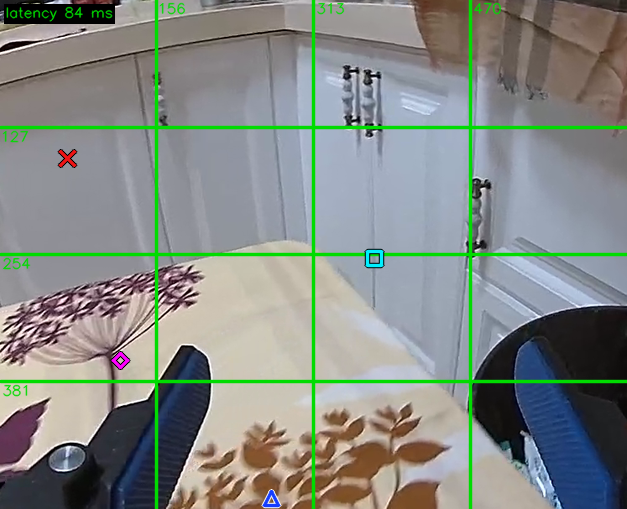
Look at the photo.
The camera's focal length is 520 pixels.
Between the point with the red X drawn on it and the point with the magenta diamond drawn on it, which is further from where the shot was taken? The point with the red X drawn on it.
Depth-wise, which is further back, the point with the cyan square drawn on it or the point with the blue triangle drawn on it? The point with the cyan square drawn on it.
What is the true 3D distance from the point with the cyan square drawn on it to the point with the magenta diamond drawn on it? 77.5 centimetres.
